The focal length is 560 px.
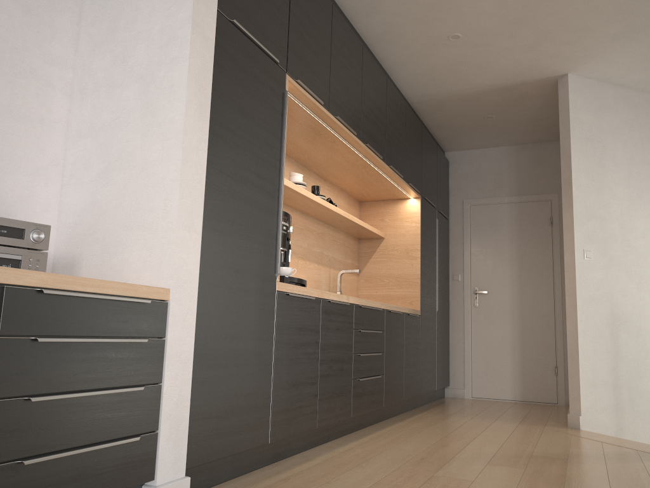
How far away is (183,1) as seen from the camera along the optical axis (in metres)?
2.16

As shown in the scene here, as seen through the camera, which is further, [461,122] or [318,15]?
[461,122]

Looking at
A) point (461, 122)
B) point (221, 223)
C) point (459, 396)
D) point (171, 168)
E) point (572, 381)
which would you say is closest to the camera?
point (171, 168)

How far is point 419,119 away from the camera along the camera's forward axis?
543 centimetres

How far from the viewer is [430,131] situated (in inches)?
227

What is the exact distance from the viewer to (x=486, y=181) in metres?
6.16

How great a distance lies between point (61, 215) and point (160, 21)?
0.86m

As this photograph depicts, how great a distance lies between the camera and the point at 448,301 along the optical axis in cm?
607

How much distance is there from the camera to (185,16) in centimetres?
215

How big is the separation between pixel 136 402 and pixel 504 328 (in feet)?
15.6

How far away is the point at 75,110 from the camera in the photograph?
231 centimetres

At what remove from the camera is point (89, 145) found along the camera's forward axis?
225 cm

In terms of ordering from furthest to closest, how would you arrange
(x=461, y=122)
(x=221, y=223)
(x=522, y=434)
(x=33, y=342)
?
(x=461, y=122), (x=522, y=434), (x=221, y=223), (x=33, y=342)

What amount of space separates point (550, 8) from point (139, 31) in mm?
2635

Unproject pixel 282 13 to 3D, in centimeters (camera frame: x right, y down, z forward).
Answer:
(-21, -115, 281)

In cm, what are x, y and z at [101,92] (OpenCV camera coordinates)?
(-90, -61, 227)

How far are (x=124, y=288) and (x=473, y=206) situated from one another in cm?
498

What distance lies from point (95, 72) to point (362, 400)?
2.45 metres

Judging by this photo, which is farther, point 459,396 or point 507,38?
point 459,396

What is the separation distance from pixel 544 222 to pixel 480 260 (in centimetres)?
76

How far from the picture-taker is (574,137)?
4.36 metres

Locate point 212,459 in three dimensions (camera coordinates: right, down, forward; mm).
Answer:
(-431, 824, 2152)

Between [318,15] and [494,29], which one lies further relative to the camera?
[494,29]
